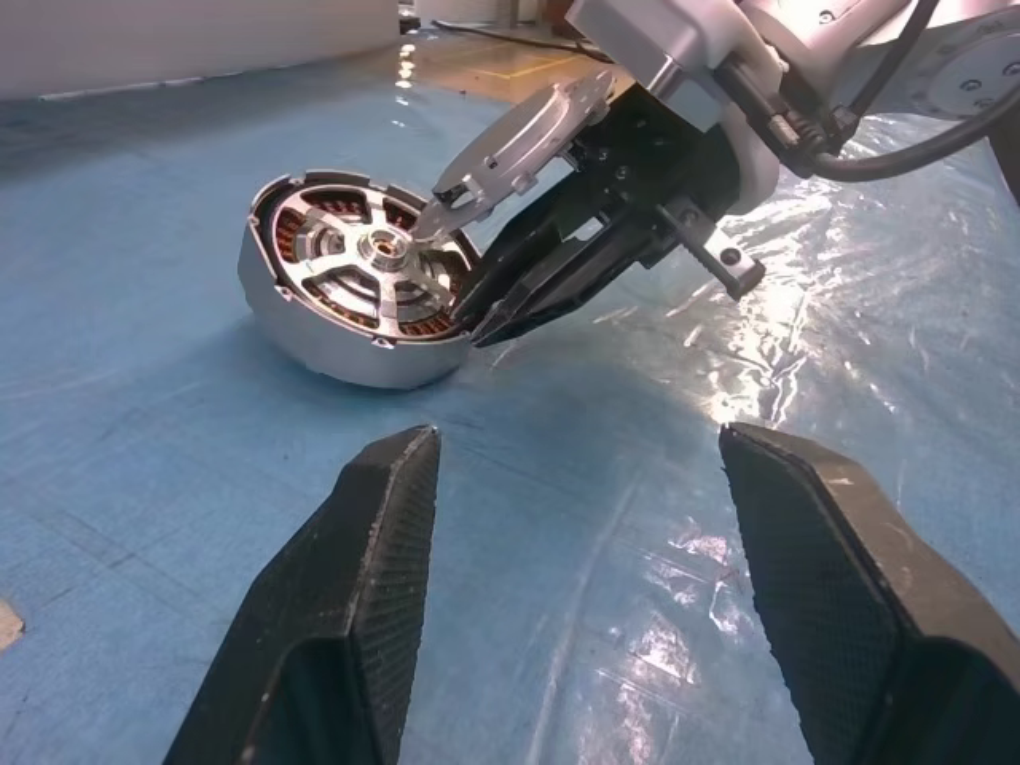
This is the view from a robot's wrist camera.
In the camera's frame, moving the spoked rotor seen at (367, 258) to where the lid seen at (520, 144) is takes 2.1 inches to the right, 1.0 inches up and 1.5 inches back.
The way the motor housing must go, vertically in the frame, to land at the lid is up.
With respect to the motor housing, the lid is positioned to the right in the frame.
